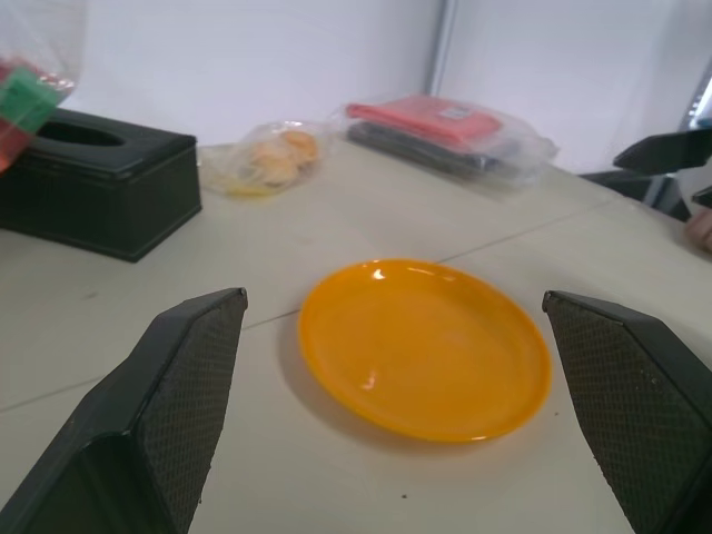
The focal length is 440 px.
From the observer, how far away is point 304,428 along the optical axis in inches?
10.68

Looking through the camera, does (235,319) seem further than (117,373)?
Yes

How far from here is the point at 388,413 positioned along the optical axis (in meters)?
0.282

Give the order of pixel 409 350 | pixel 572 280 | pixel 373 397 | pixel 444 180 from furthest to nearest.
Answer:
pixel 444 180 > pixel 572 280 > pixel 409 350 > pixel 373 397

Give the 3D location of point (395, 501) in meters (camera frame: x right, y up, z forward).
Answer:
(0.021, -0.128, 0.240)

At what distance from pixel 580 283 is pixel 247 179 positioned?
1.306 feet

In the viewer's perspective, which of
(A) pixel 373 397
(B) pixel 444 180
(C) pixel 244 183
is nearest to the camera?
(A) pixel 373 397

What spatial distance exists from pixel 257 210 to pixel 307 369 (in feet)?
0.834

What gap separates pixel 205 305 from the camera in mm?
84

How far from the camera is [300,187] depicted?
0.575 m

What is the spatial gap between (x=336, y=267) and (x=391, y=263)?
2.16 inches

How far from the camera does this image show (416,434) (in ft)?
0.867

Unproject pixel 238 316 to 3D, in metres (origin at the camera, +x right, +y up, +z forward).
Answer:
(-0.027, -0.011, 0.100)

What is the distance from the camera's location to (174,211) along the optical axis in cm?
44.0

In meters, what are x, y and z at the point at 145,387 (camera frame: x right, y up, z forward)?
(-0.030, -0.017, 0.061)

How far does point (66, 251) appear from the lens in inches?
15.77

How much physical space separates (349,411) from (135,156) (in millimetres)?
290

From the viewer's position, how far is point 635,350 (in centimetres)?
7.1

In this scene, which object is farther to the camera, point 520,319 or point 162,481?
point 520,319

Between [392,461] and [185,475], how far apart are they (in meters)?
0.215

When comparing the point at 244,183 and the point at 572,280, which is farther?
the point at 244,183

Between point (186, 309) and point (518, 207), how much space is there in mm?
605

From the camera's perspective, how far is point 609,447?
0.077 metres
